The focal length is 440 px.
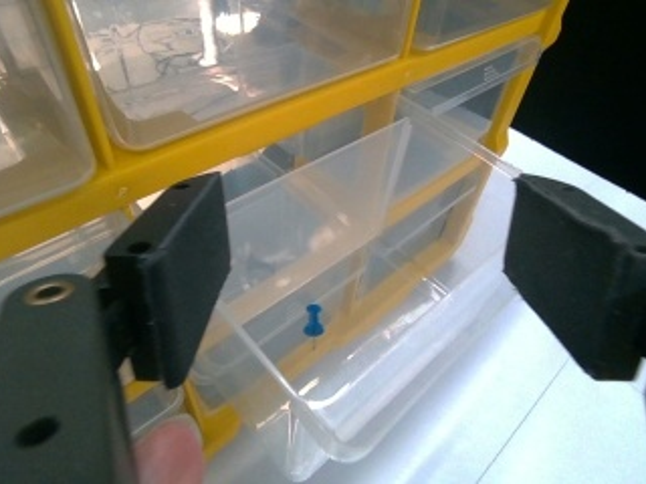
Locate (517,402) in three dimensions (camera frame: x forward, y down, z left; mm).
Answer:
(308, 115, -140)

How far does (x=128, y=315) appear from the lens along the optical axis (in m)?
0.079

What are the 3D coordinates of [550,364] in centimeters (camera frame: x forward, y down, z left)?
(33.2, 9.5, -17.6)

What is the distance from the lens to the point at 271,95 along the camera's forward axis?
0.141 meters

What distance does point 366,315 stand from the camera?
1.071ft

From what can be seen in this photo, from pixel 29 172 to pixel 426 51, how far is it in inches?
5.94

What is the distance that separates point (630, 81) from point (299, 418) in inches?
38.22

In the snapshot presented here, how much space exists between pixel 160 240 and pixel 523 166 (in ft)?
1.679

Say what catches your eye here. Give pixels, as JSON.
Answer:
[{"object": "blue pushpin", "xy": [313, 323]}, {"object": "clear drawer", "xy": [366, 303]}]

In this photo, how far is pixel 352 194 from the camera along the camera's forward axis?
0.619ft

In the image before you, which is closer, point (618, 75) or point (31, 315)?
point (31, 315)

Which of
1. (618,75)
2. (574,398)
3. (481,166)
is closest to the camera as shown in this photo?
(481,166)

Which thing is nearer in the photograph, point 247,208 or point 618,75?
point 247,208

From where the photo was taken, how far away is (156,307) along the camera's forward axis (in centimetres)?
7.9

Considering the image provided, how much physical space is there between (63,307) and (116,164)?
0.057m

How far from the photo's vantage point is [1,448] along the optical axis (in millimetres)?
49

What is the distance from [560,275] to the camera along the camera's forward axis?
9.2 centimetres

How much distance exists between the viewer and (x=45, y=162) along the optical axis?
0.349 ft
